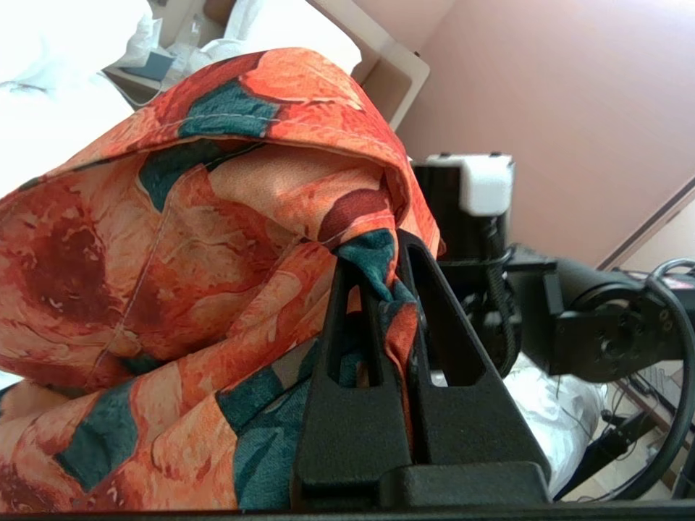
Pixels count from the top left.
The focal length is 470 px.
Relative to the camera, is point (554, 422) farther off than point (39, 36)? yes
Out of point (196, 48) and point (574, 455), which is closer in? point (574, 455)
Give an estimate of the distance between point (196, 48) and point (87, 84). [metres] 0.843
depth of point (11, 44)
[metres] 0.737
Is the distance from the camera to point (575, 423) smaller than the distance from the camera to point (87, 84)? no
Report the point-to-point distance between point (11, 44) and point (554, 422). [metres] 1.370
